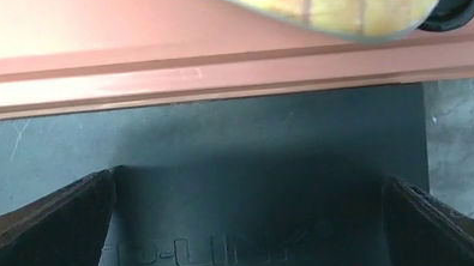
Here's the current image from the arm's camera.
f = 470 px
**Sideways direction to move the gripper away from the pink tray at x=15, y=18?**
Right

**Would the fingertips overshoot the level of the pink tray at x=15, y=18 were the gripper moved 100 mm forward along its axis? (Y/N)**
Y

